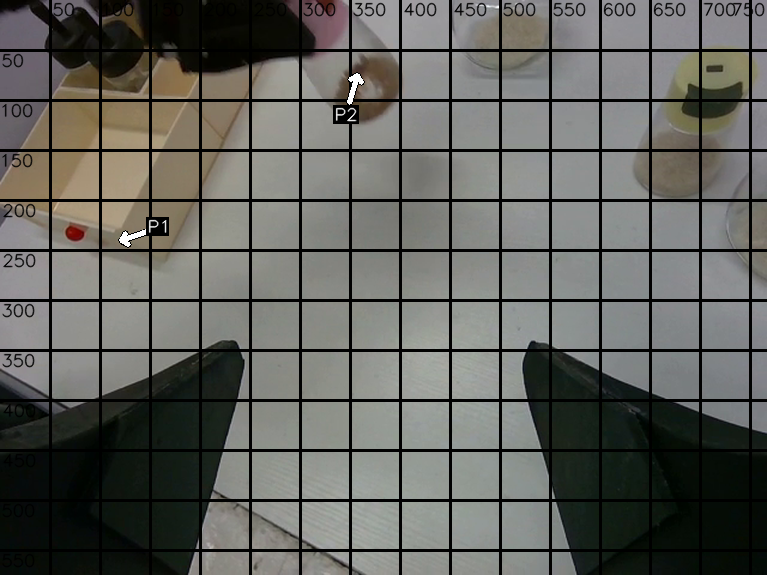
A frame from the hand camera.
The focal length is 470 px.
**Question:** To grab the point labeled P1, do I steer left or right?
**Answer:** Left.

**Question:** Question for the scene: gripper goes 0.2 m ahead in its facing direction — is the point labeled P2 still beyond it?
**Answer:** Yes.

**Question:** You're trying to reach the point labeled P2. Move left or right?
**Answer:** Left.

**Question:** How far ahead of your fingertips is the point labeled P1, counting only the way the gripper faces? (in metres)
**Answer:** About 0.280 m.

